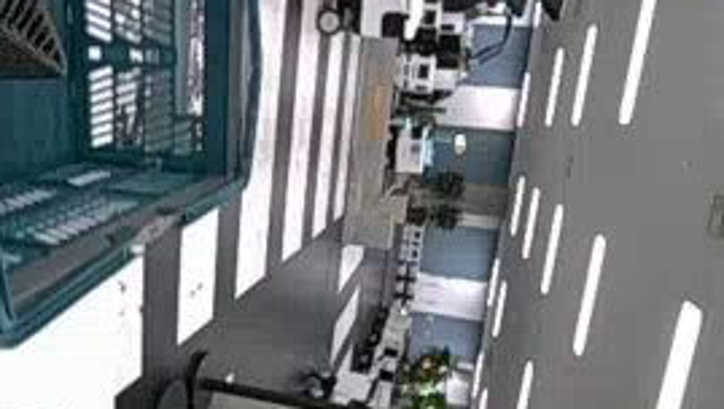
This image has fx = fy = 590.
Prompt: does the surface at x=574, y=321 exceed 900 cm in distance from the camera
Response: No.

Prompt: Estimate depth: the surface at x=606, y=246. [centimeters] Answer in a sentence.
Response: From the viewpoint of this photo, the surface at x=606, y=246 is 607.2 cm away.

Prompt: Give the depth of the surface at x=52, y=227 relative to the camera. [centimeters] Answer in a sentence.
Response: The range from the camera to the surface at x=52, y=227 is 31.0 cm.

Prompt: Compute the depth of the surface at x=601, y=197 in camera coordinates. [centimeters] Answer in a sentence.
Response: The camera sees the surface at x=601, y=197 at a depth of 651.6 cm.

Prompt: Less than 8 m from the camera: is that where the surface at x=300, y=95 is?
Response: Yes.

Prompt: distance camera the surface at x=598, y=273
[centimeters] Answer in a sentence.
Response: The surface at x=598, y=273 appears at a camera distance of 617.2 cm.

